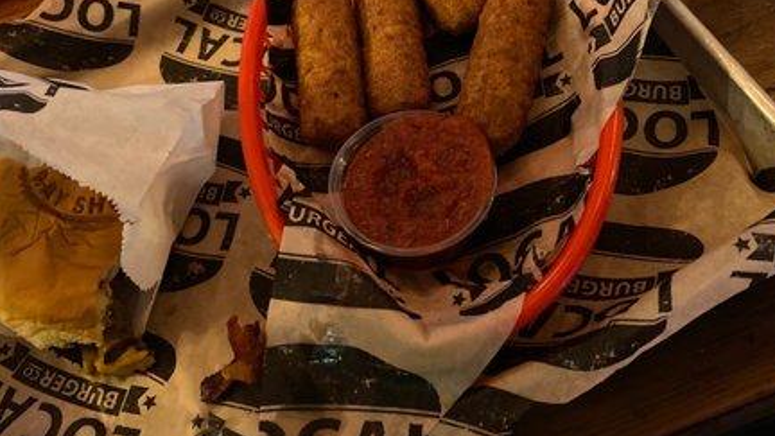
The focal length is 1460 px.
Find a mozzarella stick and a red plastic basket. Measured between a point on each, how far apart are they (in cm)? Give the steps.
Mozzarella stick: at (506, 60), depth ≈ 62.3 cm
Red plastic basket: at (266, 167), depth ≈ 60.1 cm
Gap in the image plane ≈ 11.1 cm
Depth gap = 62.3 - 60.1 = 2.2 cm
Distance = sqrt(gap in the image plane^2 + depth gap^2) = sqrt(11.1^2 + 2.2^2) = 11.3 cm
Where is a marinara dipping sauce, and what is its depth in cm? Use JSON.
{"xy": [413, 183], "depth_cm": 60.6}
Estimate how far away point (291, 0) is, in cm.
66.8
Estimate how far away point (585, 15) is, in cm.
63.0
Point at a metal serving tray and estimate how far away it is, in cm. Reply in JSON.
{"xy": [687, 36], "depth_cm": 62.5}
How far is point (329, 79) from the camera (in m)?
0.635
